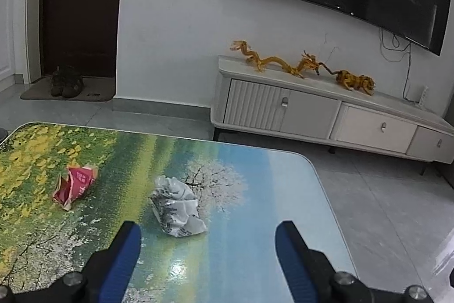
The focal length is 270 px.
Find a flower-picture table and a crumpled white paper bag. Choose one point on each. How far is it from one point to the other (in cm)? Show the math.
Flower-picture table: at (247, 297), depth ≈ 24.5 cm
Crumpled white paper bag: at (179, 205), depth ≈ 29.6 cm
Difference in the image plane ≈ 11.4 cm
Depth difference = 29.6 − 24.5 = 5.1 cm
Distance = √(difference in the image plane² + depth difference²) = √(11.4² + 5.1²) = 12.5 cm
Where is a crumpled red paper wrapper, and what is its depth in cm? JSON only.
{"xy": [74, 186], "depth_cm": 31.0}
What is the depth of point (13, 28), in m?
1.628
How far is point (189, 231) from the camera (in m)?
0.304
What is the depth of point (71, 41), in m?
1.947
